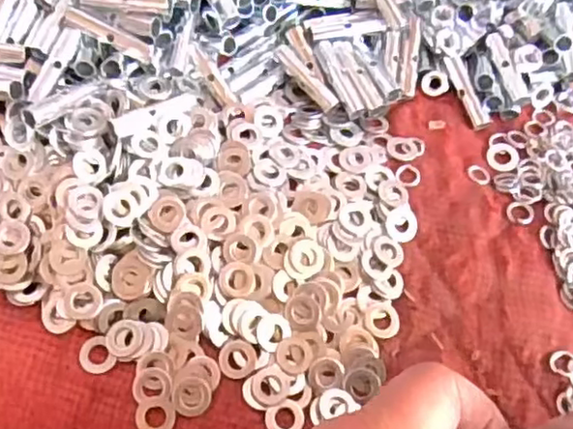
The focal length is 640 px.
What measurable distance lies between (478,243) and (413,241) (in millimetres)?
29

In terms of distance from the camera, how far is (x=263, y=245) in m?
0.287

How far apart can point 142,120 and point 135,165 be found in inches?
0.90

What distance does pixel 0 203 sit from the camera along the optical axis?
11.11 inches

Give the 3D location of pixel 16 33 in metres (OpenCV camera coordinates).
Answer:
(-0.129, -0.087, 0.299)

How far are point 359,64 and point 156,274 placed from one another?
0.505 feet

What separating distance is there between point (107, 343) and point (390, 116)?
0.185 meters

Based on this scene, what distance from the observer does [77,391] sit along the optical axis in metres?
0.256

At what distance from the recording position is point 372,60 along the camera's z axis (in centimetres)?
34.0

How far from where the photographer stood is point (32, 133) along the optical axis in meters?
0.283

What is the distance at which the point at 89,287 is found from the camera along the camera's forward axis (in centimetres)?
26.7

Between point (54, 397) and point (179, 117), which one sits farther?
point (179, 117)

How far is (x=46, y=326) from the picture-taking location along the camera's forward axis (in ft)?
0.877

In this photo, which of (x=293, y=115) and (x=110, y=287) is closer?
(x=110, y=287)

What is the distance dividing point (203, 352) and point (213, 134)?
0.102m

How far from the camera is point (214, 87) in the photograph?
32.1cm

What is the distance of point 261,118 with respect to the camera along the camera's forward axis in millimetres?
321

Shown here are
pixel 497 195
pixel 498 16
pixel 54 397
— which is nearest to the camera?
pixel 54 397

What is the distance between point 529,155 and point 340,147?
0.097 meters

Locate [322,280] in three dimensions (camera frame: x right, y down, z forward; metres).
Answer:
(0.016, 0.030, 0.287)

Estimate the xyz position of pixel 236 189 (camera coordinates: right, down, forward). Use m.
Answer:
(-0.023, -0.011, 0.294)

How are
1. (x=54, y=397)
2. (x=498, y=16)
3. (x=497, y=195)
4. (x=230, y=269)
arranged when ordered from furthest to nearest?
(x=498, y=16) > (x=497, y=195) > (x=230, y=269) > (x=54, y=397)

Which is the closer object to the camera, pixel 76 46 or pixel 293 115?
pixel 76 46
